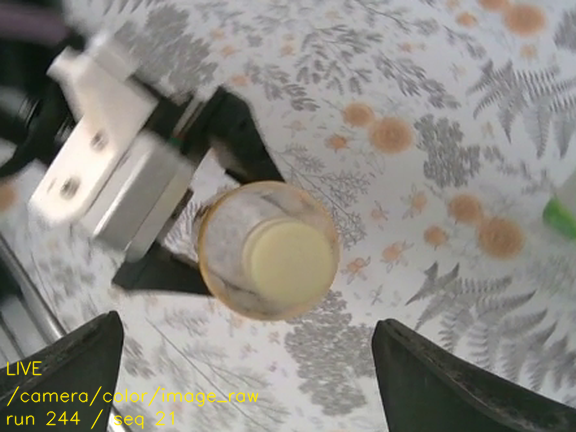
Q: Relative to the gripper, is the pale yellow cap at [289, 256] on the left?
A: No
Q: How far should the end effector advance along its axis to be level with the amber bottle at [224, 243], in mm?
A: Looking down the gripper's axis, the fingertips are behind the amber bottle at [224, 243] by 56mm.
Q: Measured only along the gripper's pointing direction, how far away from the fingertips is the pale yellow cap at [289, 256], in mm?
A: Ignoring sideways offset, the pale yellow cap at [289, 256] is ahead of the fingertips along the gripper's pointing direction by 36mm.
